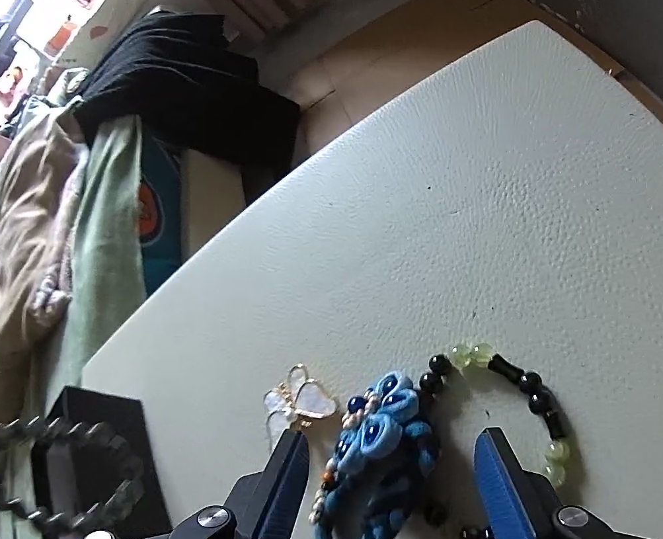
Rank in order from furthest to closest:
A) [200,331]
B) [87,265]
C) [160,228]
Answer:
[160,228] > [87,265] > [200,331]

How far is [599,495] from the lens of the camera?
88mm

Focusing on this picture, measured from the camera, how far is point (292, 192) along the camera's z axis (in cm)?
21.9

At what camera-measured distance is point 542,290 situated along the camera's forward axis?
0.404 ft

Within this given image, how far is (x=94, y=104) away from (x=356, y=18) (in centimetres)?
85.7

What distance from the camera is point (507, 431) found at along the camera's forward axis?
0.372ft

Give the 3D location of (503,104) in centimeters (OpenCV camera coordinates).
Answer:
(7.2, -7.6, 15.9)

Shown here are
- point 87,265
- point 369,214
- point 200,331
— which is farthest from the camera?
point 87,265

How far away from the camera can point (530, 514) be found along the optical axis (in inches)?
2.55

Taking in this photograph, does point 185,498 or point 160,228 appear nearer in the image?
point 185,498

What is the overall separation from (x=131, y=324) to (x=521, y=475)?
28.7cm

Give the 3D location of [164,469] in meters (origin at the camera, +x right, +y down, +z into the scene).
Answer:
(-0.105, 0.114, 0.209)

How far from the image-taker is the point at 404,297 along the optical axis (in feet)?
0.507

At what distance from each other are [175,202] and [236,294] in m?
0.527

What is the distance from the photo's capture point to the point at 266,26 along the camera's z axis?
1303 millimetres

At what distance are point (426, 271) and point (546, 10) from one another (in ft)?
3.119

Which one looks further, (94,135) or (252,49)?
(252,49)

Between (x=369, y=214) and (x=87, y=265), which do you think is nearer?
(x=369, y=214)

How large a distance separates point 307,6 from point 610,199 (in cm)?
152.0

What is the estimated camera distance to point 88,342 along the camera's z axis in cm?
37.3

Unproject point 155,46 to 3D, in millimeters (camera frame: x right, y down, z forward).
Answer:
(-446, -560, 830)

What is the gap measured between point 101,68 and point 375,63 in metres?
0.734

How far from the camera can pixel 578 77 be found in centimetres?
14.0
